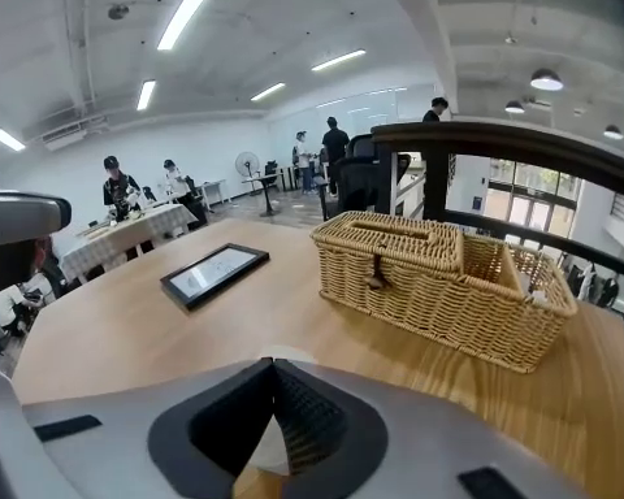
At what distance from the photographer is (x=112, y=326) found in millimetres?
239

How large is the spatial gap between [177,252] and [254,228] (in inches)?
10.66

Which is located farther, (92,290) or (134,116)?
(134,116)

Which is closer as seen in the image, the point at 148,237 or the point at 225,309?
the point at 225,309

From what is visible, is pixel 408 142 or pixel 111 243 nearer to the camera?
pixel 408 142

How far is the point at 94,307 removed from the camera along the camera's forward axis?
0.29m

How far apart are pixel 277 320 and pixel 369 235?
0.558 feet

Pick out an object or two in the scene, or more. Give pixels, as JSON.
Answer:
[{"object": "container", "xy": [267, 446]}]

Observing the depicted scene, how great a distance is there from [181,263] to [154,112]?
6.38m

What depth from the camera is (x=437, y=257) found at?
0.633 ft

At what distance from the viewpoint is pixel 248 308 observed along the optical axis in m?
0.29

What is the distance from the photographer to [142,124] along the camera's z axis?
3.72 metres

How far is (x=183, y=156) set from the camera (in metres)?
5.03

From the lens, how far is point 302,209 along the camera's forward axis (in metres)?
4.06

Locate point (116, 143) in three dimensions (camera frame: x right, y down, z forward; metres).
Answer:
(-5.192, -3.160, 3.513)

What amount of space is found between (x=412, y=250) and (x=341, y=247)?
0.263 ft

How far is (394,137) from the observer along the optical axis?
0.51 m

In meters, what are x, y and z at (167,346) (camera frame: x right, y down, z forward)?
(-0.206, 0.140, 0.216)
